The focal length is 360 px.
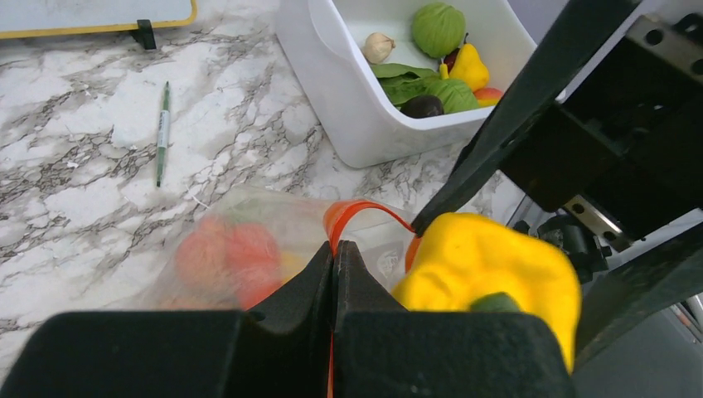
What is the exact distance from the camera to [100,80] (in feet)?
1.26

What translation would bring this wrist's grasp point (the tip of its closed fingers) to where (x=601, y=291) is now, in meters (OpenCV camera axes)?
(0.112, 0.019, 0.001)

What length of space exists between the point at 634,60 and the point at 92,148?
430 mm

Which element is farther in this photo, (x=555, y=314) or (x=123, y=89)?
(x=123, y=89)

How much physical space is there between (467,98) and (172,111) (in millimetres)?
406

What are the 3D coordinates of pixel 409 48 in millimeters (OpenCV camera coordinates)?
(103, -294, 678)

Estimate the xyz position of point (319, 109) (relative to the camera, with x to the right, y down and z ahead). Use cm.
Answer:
(-4.8, -12.8, 48.7)

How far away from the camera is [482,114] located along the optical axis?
0.44 meters

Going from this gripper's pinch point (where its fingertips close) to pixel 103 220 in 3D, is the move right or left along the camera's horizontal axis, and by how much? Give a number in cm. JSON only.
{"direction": "left", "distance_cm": 22.8}

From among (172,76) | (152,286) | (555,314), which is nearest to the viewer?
(555,314)

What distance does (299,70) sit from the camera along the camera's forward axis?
1.640 ft

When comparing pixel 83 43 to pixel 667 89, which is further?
pixel 83 43

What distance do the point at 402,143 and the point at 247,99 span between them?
208mm

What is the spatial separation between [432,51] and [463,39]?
0.06 m

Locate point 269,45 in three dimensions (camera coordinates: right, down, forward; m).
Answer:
(-0.124, -0.231, 0.522)

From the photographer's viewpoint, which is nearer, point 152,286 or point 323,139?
point 152,286

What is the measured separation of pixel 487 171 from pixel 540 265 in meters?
0.05

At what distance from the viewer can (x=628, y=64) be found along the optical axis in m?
0.15

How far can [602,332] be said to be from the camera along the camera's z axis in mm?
131

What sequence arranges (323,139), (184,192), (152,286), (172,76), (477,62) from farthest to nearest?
(477,62), (323,139), (172,76), (184,192), (152,286)

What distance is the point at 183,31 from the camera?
18.15 inches

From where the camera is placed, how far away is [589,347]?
132 millimetres

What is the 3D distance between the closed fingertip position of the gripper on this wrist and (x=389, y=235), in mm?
340

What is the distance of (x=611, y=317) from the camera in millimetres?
132

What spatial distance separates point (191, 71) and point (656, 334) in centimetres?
92.7

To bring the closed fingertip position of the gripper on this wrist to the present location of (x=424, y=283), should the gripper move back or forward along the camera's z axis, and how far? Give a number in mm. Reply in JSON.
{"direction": "back", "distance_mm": 19}

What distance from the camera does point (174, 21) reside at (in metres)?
0.43
